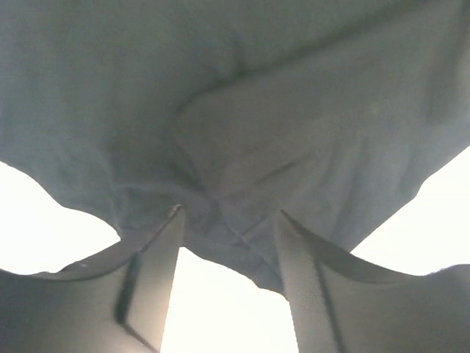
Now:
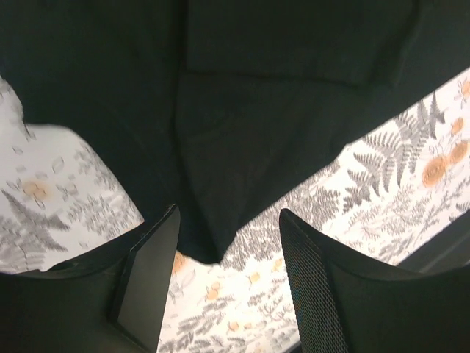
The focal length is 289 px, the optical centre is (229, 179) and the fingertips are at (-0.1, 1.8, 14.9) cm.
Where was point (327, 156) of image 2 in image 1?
[402, 196]
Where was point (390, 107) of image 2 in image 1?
out of view
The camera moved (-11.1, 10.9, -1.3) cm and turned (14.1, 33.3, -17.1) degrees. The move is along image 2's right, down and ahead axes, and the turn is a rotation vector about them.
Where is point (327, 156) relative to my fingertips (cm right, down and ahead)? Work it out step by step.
Same point in image 1: (402, 196)
Lens distortion: small
Corrected for the turn = (402, 196) rotated by (-14.1, -33.3, 17.1) degrees = (201, 286)
Parallax in y = 286 - 156 = 130 px
Pixels from centre = 286 - 179 = 107 px
Depth = (focal length * move down - pixels from centre * move ahead) / parallax = (289 * 10.9 - 107 * (-1.3)) / 130 = (3150.1 - (-139.1)) / 130 = 3289.2 / 130 = 25.3 cm
Right of the camera = (x - centre x) * depth / focal length = (327 - 229) * 25.3 / 289 = 8.6 cm
Down from the camera = (y - centre y) * depth / focal length = (156 - 179) * 25.3 / 289 = -2.0 cm
From the fingertips = (right, down, depth) - fingertips = (8.6, -2.0, 25.3) - (-0.1, 1.8, 14.9) = (8.7, -3.8, 10.4) cm
Is that point where the fingertips would close? no
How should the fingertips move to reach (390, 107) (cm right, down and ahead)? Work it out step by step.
Same point in image 1: out of view, so can't triangulate
Estimated depth ≈ 26.5 cm
Right of the camera ≈ 15.0 cm
Down from the camera ≈ -6.6 cm
From the fingertips = (right, down, depth) - fingertips = (15.0, -6.6, 26.5) - (-0.1, 1.8, 14.9) = (15.1, -8.4, 11.6) cm
Is that point where the fingertips would close? no
